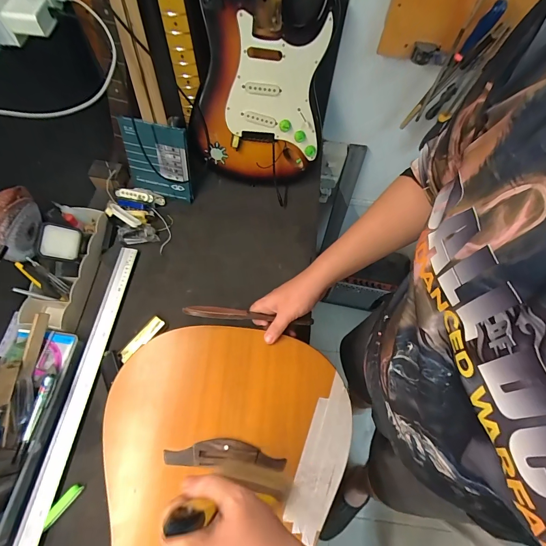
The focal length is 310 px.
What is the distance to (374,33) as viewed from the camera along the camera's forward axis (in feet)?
2.207

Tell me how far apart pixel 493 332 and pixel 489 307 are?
0.017 metres

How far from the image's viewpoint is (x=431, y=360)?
0.288m

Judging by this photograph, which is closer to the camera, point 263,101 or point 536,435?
point 536,435

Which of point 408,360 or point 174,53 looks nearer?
point 408,360

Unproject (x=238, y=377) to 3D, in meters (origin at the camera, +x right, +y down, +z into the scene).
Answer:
(-0.058, 0.175, 0.525)

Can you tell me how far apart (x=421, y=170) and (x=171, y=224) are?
1.828 feet

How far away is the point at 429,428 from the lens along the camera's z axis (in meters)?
0.300

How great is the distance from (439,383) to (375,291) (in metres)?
1.086

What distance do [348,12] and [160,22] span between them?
1.214 ft

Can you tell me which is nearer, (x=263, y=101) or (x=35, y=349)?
(x=35, y=349)

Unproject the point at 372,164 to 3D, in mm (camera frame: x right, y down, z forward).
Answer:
(307, -332, 966)

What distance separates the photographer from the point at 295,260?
75.3cm

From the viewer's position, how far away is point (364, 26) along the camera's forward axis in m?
0.667

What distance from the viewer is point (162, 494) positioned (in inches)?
17.78

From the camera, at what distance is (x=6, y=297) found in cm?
58.2

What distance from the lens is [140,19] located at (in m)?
0.521

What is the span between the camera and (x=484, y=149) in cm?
23.0

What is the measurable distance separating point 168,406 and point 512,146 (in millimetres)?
522

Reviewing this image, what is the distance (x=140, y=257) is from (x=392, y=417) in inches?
23.75

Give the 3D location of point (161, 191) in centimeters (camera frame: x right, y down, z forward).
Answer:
(-27.7, -20.3, 78.1)

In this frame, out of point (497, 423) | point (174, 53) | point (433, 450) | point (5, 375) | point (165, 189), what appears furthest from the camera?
point (165, 189)

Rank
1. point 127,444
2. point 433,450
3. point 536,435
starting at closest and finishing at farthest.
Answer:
point 536,435
point 433,450
point 127,444
